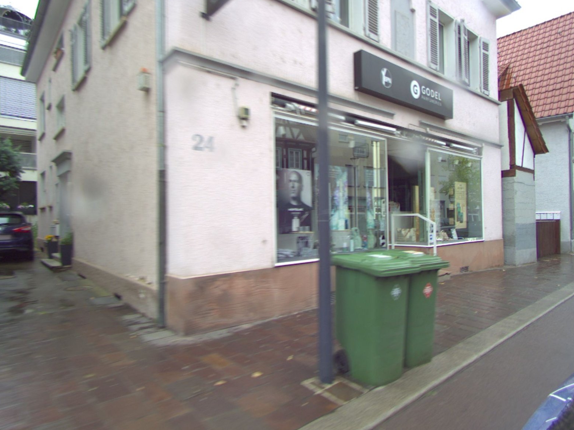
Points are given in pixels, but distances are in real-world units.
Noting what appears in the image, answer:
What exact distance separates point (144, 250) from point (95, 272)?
2753mm

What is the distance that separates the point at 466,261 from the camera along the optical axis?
9.45 meters

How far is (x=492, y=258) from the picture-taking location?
34.5ft

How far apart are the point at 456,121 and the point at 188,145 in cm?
736

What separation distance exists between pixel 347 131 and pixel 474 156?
5.30 meters

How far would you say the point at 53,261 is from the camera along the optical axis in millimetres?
9809

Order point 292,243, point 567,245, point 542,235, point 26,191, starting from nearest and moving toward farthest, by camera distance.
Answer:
point 292,243 → point 542,235 → point 567,245 → point 26,191

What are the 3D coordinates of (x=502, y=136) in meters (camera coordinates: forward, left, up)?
(11.66, -6.59, 2.31)

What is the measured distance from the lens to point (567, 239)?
1627 centimetres

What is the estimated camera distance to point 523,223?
38.2ft

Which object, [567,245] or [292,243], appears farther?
[567,245]

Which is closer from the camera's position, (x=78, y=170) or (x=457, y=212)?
(x=78, y=170)

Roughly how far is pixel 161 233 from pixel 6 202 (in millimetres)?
22186

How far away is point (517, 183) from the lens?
37.3 feet

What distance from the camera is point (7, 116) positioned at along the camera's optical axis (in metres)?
20.7

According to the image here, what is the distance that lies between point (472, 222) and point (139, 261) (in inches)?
350

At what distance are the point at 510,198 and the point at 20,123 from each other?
82.0 ft

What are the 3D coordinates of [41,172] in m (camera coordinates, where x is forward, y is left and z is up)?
(13.81, 9.60, 1.59)

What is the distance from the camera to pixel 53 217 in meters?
11.6

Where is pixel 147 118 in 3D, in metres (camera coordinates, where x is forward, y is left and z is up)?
(5.27, 2.04, 1.37)

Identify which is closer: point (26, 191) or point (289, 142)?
point (289, 142)

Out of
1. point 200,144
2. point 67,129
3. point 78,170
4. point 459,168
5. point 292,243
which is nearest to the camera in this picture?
point 200,144

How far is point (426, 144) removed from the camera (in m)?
8.32
